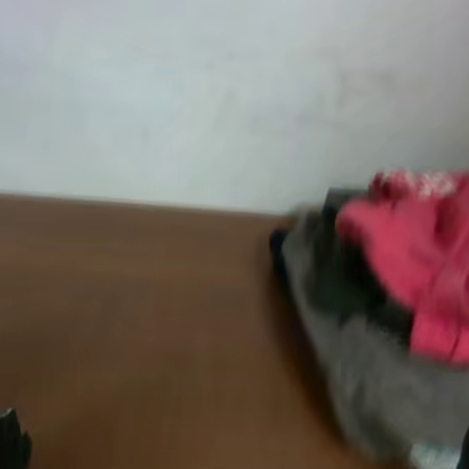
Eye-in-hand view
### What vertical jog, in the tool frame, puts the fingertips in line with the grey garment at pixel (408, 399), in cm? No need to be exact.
14 centimetres down

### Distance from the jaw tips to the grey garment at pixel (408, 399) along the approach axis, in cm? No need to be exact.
18 centimetres

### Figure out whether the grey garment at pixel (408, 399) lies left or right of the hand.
right

